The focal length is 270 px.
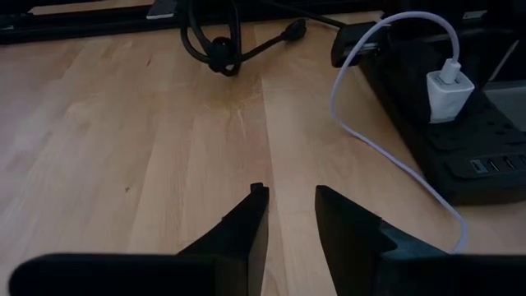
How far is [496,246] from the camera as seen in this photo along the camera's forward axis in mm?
214

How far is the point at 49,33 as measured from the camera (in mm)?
482

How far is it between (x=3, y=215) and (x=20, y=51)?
14.42 inches

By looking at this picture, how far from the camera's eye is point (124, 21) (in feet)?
1.594

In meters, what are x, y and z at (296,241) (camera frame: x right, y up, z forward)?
(0.027, -0.076, 0.222)

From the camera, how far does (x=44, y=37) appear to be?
1.584 feet

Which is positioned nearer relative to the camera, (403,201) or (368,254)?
(368,254)

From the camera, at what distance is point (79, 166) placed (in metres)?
0.287

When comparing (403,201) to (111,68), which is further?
(111,68)

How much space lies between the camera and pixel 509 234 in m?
0.219

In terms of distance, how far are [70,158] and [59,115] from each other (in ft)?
0.296

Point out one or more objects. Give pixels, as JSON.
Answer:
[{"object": "cable", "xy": [371, 144]}]

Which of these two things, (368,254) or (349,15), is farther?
(349,15)

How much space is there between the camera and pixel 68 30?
1.584 feet

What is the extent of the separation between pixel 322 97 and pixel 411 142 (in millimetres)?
122

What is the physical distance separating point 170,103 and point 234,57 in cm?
10.3

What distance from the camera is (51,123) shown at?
33.6cm

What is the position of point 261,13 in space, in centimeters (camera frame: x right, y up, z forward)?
(-0.8, 25.8, 49.7)
